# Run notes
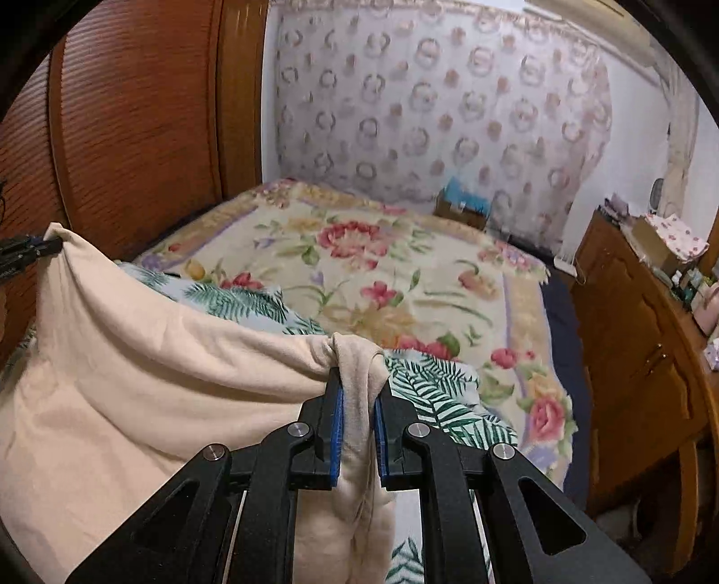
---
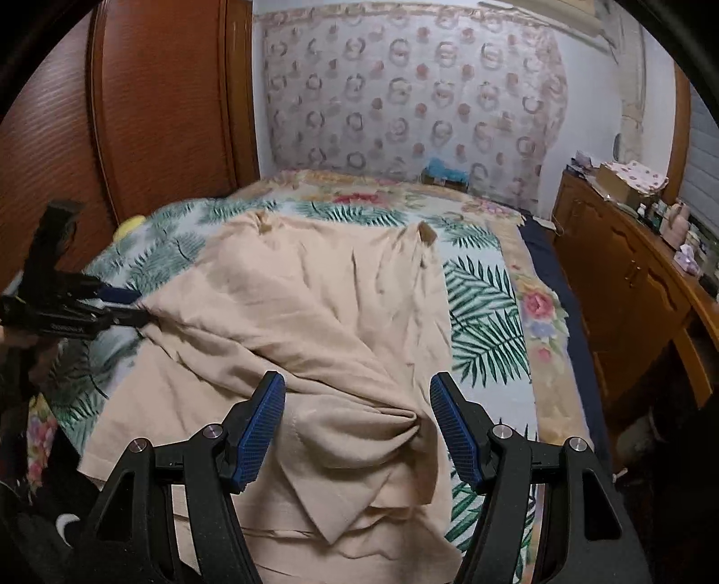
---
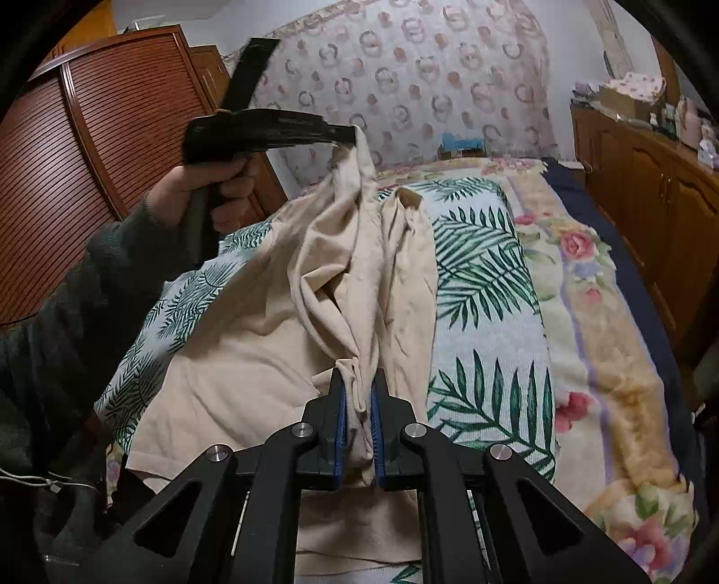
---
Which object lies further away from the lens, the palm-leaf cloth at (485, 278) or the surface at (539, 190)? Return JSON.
{"answer": "surface at (539, 190)"}
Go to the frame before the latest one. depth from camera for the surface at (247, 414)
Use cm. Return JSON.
{"answer_cm": 8.6}
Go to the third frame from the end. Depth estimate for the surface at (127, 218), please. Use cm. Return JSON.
{"answer_cm": 71.6}
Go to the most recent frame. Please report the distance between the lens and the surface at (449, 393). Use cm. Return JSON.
{"answer_cm": 16.9}
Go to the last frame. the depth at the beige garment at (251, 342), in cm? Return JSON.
{"answer_cm": 22.8}
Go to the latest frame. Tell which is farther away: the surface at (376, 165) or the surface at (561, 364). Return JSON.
{"answer": "surface at (376, 165)"}
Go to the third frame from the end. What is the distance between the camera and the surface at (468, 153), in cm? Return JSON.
{"answer_cm": 149.4}
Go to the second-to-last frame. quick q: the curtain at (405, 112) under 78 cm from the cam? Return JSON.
{"answer": false}
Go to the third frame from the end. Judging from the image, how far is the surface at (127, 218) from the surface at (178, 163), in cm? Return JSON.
{"answer_cm": 30.9}
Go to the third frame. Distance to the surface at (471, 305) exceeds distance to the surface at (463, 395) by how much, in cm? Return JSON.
{"answer_cm": 4.9}
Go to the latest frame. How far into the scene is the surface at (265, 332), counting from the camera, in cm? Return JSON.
{"answer_cm": 23.5}
